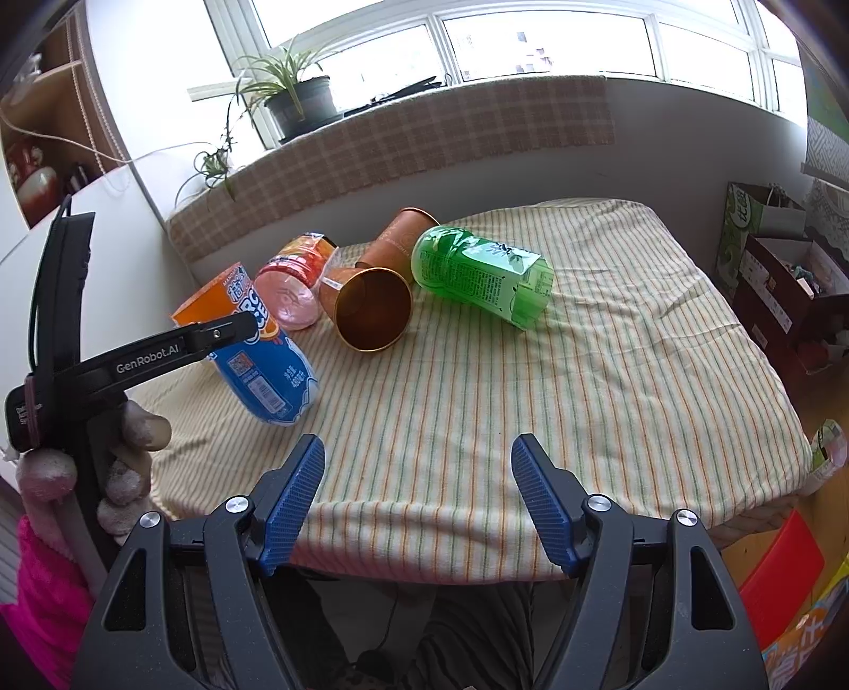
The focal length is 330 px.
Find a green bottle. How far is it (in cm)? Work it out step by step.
Pixel: (464, 267)
Edges: (469, 303), (494, 241)
Span in pixels = √((494 - 469)² + (303 - 241)²) = 67 px
True span ≈ 5.5 cm
Distance = focal length · true span / span in pixels = 330 · 5.5 / 67 = 27.1 cm
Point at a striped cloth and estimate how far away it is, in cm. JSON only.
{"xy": [638, 379], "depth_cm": 18.7}
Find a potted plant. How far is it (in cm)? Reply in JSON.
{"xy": [302, 106], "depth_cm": 48.5}
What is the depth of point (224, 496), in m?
0.22
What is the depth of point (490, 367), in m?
0.24
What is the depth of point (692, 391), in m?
0.16
